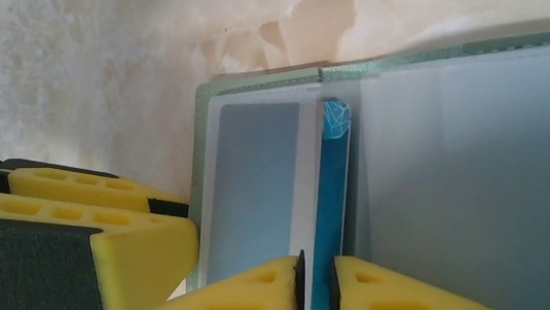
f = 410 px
In the pointing direction, the distance still to close between the jaws and the blue card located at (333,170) is 1.8 cm.
To center the blue card on the tool axis, the gripper moves 0.4 cm right and 1.7 cm up.
